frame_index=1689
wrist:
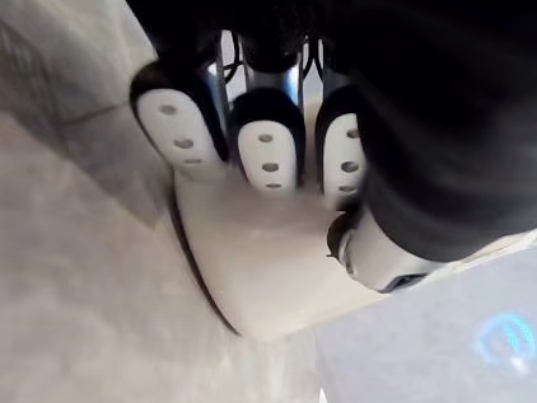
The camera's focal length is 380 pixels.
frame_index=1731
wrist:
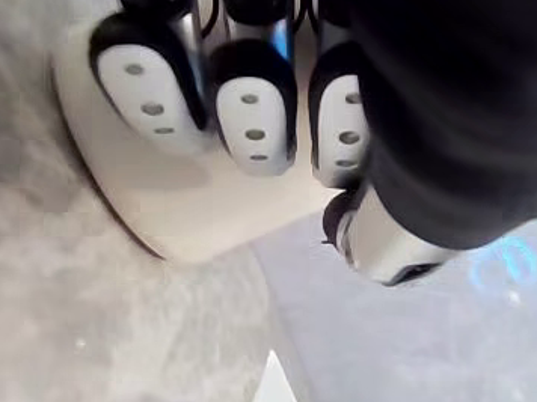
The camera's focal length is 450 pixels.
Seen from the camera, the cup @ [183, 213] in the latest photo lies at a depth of 14.0 cm.
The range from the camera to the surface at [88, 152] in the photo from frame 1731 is 13.2 cm.
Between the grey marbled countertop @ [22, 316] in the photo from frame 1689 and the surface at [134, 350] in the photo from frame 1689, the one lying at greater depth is the surface at [134, 350] in the photo from frame 1689.
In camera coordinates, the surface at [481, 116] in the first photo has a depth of 5.4 cm.
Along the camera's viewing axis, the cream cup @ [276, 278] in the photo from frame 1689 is 13.9 cm out.
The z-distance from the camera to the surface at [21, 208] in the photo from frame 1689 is 7.2 cm.
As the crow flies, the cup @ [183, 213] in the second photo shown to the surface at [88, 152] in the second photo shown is 3.1 cm.
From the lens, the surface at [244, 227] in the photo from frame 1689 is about 13.4 cm away.
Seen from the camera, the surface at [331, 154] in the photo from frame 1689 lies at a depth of 9.3 cm.
